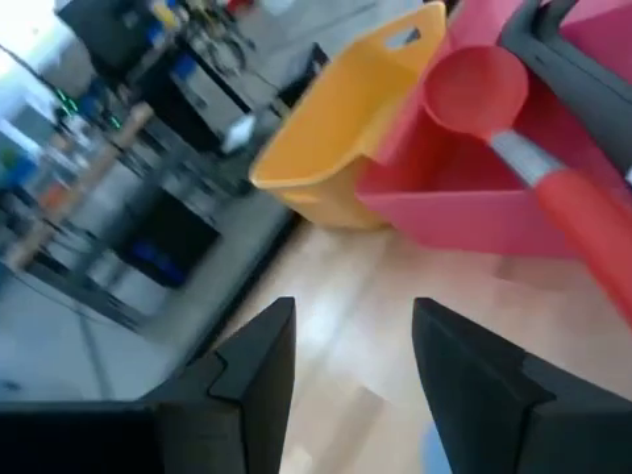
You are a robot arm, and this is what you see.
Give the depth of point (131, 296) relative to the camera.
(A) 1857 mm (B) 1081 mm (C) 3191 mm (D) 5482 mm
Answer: C
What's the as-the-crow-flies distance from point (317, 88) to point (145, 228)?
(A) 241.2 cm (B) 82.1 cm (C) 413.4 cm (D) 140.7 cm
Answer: A
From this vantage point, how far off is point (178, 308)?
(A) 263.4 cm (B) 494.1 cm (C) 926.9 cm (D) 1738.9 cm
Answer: A
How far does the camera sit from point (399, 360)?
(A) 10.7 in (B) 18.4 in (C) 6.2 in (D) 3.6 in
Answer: A
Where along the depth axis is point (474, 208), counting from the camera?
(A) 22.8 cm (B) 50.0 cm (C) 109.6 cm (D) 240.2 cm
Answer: A
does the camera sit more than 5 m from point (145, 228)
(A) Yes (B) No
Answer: B
